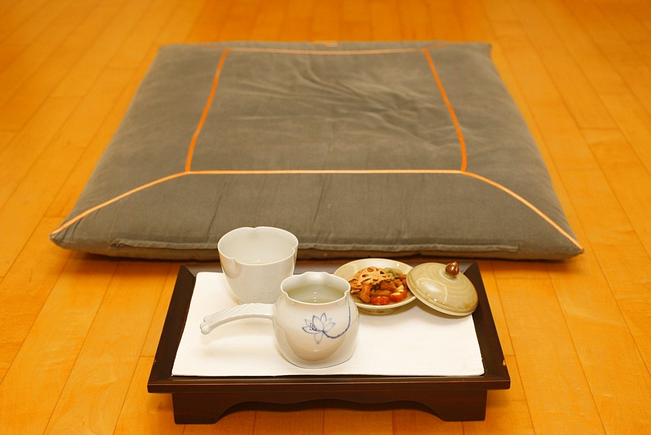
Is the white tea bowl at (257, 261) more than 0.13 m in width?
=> no
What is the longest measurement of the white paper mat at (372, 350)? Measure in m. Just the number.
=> 0.30
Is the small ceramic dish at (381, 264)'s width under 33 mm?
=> no
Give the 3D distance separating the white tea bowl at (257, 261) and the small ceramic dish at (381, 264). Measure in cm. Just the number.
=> 14
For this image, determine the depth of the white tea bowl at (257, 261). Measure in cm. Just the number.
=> 108
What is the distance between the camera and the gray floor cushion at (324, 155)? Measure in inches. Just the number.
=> 53
